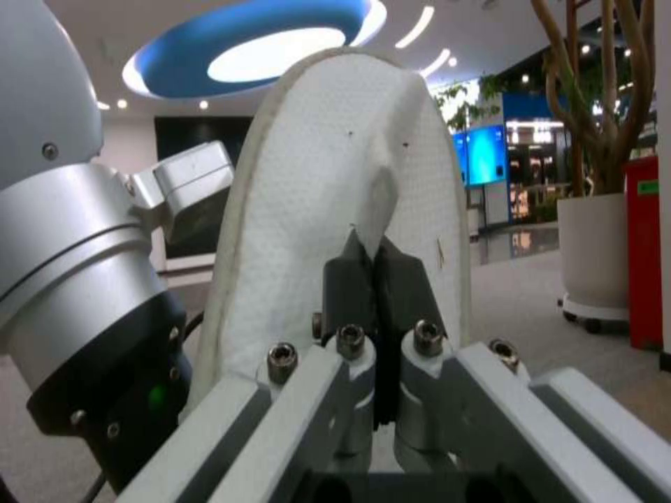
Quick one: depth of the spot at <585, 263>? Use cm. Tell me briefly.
The distance from the camera to the spot at <585, 263> is 167.6 cm.

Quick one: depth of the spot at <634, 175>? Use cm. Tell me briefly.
The distance from the camera to the spot at <634, 175> is 142.7 cm.

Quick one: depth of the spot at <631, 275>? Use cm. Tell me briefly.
The distance from the camera to the spot at <631, 275> is 145.2 cm.

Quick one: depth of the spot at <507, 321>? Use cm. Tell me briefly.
The distance from the camera to the spot at <507, 321> is 197.0 cm.

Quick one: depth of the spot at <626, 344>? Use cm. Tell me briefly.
The distance from the camera to the spot at <626, 344> is 148.7 cm.

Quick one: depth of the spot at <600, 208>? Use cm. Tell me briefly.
The distance from the camera to the spot at <600, 208> is 159.6 cm.

